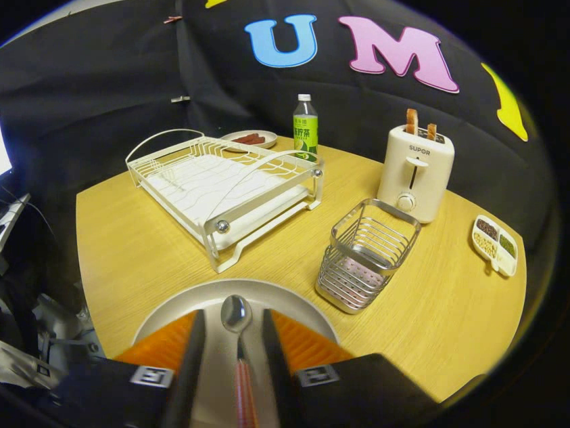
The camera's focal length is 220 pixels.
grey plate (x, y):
(178, 305)
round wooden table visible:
Yes.
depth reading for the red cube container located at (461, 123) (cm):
Red cube container not visible.
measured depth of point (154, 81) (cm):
74.5
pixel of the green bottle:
(305, 129)
